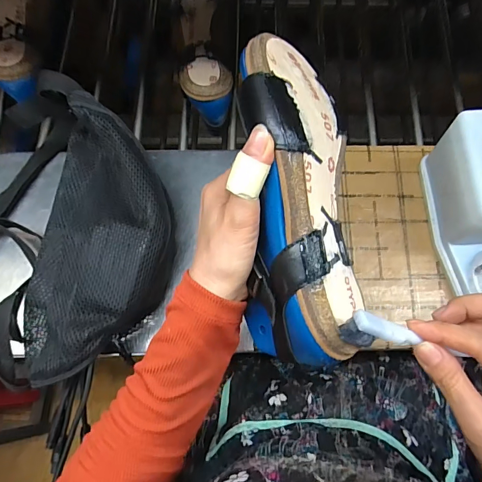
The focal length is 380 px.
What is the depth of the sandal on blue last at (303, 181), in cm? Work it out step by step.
Edges: (269, 33), (314, 367)
Real size ≈ 23.3 cm
Apparent size = √((314 − 269)² + (367 − 33)²) = 337 px
Depth = focal length × real size / apparent size = 380 × 23.3 / 337 = 26.3 cm
